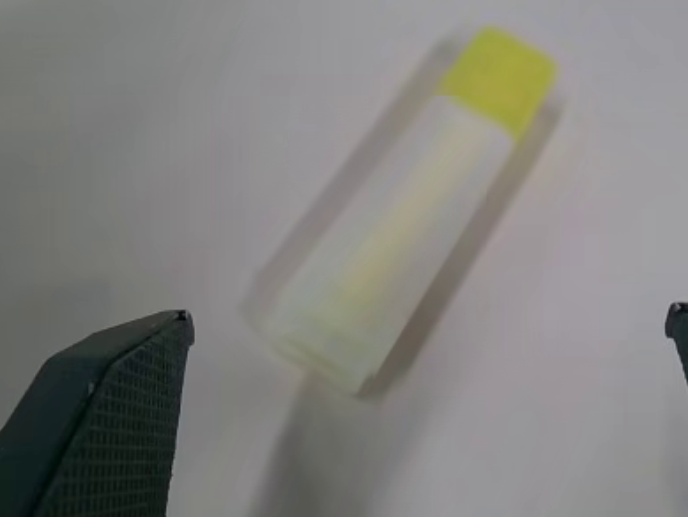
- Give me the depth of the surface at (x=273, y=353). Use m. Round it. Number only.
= 0.14
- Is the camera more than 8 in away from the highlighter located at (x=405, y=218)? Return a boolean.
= False
